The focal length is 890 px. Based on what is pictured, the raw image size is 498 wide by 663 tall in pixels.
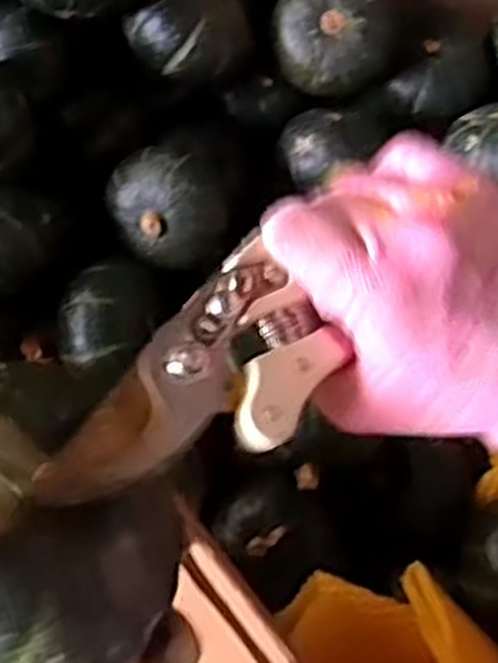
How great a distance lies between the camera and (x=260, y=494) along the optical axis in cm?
52.6

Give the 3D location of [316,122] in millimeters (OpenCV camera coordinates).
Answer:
(46, -143, 597)

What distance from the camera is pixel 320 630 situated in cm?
49.2

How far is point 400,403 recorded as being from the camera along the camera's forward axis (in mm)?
304

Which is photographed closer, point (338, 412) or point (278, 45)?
point (338, 412)

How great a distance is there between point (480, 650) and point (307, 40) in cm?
38.0

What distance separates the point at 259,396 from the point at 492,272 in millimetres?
86

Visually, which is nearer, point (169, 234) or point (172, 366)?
point (172, 366)

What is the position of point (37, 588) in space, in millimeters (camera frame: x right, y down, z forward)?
(-56, 67, 247)

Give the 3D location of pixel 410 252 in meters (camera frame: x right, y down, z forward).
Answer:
(0.051, -0.025, 0.282)

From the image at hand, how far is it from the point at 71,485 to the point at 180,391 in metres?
0.044

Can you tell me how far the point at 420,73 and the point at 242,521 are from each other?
33.0cm

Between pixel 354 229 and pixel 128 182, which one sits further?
pixel 128 182

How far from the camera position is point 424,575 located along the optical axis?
513 millimetres

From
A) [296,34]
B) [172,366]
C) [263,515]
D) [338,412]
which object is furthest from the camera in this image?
[296,34]

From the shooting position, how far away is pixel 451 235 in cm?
28.3

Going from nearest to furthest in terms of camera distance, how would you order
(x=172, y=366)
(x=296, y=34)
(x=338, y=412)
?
(x=172, y=366) < (x=338, y=412) < (x=296, y=34)

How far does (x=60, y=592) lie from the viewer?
0.249m

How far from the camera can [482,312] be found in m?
0.290

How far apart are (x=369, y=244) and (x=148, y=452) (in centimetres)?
9.5

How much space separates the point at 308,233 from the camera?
290mm

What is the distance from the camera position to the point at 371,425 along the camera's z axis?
12.47 inches

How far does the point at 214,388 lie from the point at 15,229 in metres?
0.278
